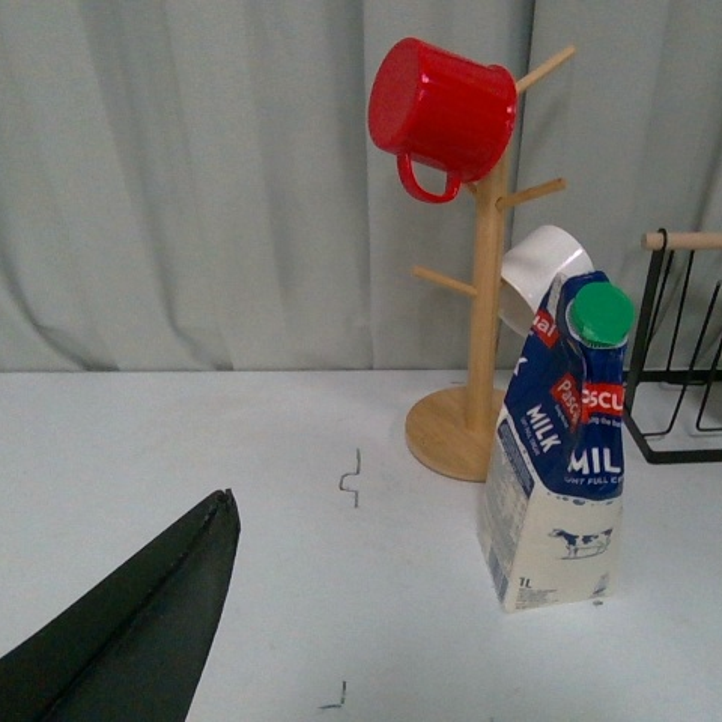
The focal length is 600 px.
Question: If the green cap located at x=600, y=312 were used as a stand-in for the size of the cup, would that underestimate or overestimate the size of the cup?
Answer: Underestimate.

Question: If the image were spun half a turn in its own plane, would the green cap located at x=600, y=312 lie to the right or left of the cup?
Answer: Left.

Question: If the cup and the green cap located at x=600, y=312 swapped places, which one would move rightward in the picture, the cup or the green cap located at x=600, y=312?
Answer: The cup.

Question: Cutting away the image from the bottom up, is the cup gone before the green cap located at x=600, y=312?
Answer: No.

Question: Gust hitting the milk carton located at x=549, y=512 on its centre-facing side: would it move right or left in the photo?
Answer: Right.

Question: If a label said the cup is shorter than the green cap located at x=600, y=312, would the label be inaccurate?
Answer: Yes.

